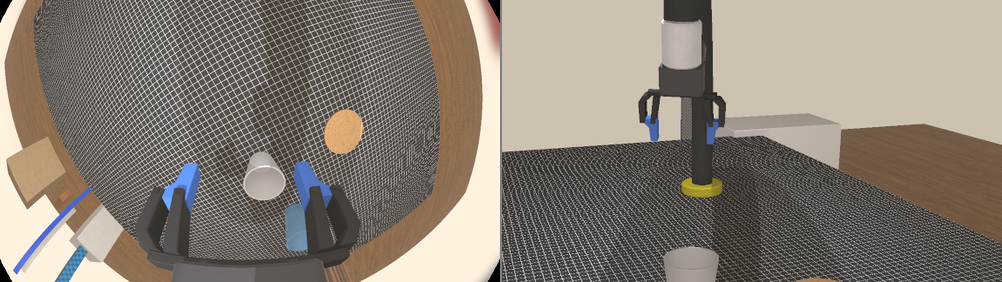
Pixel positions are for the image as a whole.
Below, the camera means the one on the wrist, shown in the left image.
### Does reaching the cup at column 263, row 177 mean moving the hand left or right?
right

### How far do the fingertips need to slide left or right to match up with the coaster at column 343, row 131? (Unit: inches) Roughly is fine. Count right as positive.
8

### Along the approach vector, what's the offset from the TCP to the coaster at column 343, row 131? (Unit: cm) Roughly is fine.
20

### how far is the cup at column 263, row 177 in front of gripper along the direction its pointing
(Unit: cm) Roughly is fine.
16

